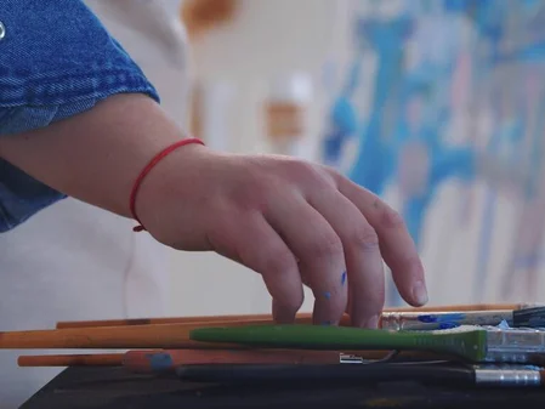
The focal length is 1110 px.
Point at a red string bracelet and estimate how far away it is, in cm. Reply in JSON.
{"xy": [147, 171], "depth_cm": 54.9}
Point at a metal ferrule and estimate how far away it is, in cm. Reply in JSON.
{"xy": [442, 319], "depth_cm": 59.4}
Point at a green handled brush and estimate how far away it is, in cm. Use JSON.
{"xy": [466, 342], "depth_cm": 52.5}
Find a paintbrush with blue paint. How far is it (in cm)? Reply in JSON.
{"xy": [459, 314], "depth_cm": 59.8}
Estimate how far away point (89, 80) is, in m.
0.548
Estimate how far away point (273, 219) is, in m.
0.529
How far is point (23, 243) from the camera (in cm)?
79.4
